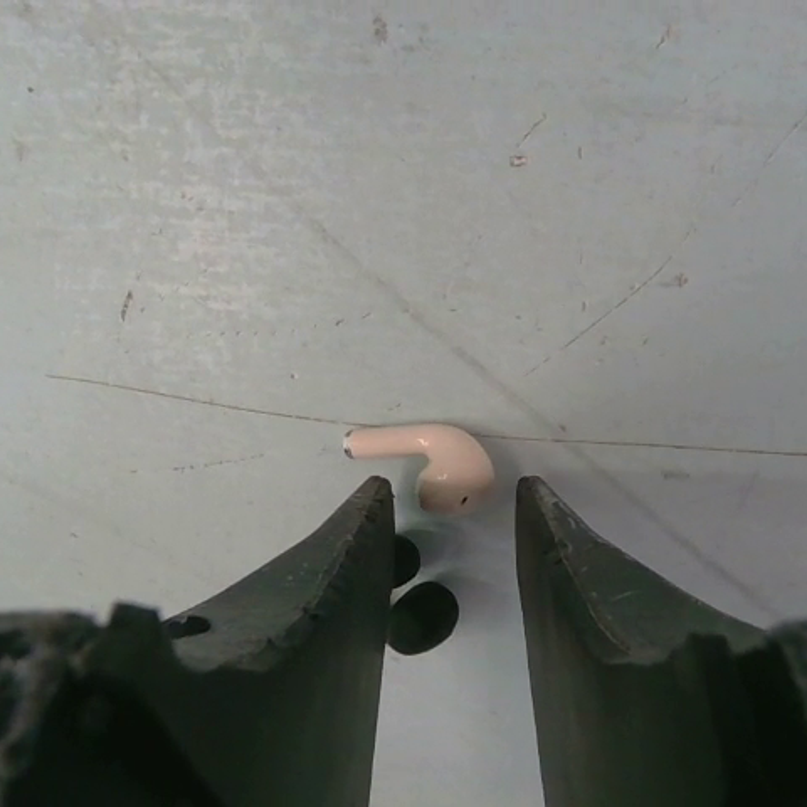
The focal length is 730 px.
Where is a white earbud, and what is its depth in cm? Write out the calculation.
Pixel: (454, 479)
Endpoints: (383, 427), (485, 499)
Span in pixels = √((485 − 383)² + (499 − 427)²) = 125 px
Physical span ≈ 2.6 cm
Depth = focal length × physical span / span in pixels = 730 × 2.6 / 125 = 15.2 cm
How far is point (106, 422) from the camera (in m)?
0.162
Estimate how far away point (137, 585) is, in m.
0.176
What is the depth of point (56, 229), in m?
0.148
